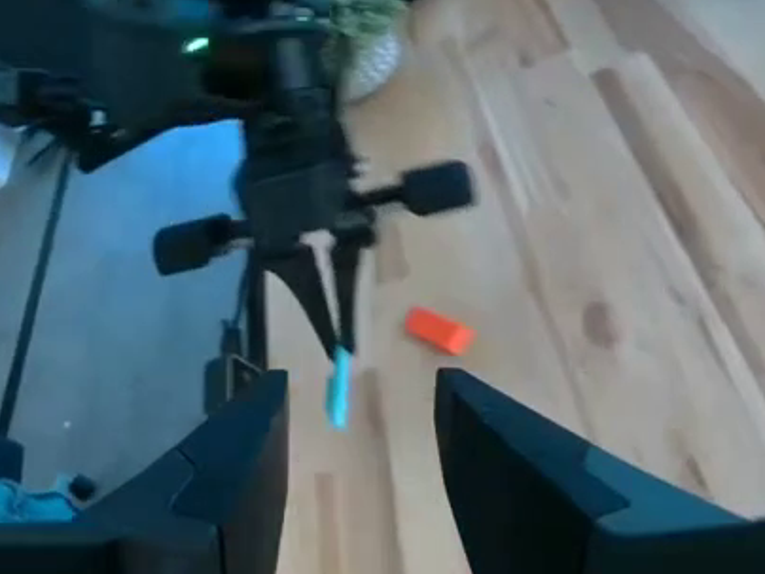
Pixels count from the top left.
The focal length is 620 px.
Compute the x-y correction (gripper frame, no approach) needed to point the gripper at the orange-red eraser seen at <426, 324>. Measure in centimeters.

right by 7.5 cm, then down by 13.0 cm

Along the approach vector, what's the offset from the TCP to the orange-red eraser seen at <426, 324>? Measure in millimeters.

325 mm

